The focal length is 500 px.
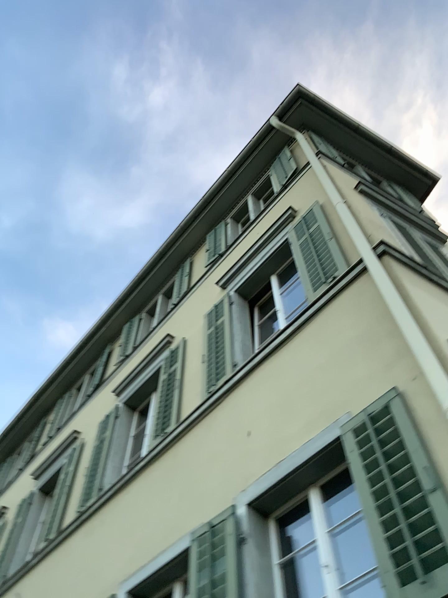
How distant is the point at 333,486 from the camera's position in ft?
12.3

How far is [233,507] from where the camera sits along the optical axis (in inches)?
143

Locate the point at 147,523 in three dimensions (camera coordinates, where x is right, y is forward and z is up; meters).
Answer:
(-0.67, 4.42, -2.03)

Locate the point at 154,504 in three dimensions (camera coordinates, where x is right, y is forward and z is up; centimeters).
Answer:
(-63, 452, -191)

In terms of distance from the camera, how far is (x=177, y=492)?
4.47 m

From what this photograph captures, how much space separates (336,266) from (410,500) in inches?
97.3

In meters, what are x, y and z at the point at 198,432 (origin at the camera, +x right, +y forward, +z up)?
(-0.24, 4.93, -1.37)

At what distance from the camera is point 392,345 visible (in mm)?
3389

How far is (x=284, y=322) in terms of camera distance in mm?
4730

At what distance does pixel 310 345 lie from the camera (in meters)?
4.20

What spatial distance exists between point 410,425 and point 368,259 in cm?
164

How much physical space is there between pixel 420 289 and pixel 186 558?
279 centimetres

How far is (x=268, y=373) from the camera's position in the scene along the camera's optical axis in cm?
448

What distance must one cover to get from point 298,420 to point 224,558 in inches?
42.2

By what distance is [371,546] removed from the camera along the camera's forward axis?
2.58 m

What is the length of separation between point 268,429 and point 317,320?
1.05 m

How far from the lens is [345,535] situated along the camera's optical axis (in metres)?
3.92
